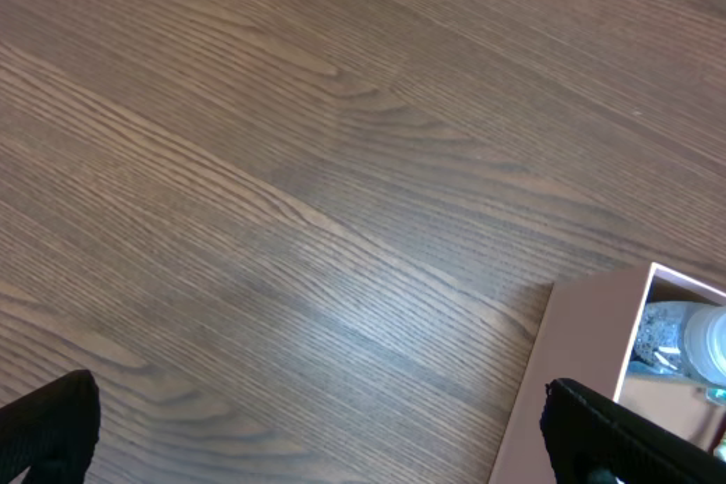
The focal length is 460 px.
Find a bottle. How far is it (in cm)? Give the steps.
Location: (701, 342)
Edges: (698, 383), (707, 305)
Size in the image = sqrt((707 - 698)^2 + (383 - 305)^2) = 79 px
Real size: about 4.3 cm
Distance = focal length * real size / size in the image = 460 * 4.3 / 79 = 25.0 cm
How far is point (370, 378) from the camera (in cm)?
33.9
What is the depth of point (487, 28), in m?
0.42
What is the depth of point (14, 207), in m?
0.34
